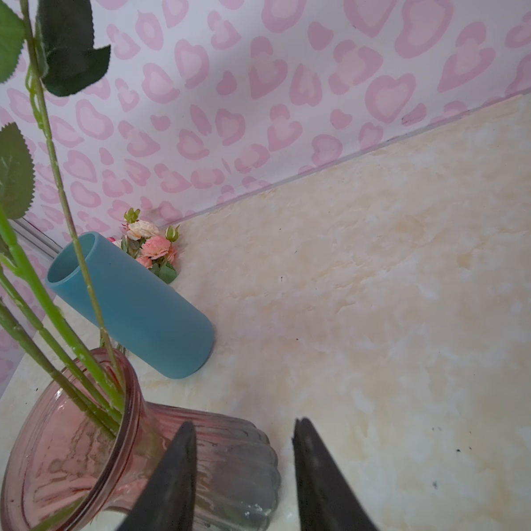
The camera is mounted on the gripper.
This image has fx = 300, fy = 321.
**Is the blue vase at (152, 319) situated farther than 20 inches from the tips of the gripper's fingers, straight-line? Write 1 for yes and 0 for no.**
0

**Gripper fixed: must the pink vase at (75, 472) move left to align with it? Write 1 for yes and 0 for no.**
0

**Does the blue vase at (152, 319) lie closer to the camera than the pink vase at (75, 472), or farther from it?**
Farther.

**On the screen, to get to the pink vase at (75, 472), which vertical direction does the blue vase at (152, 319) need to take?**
Down.

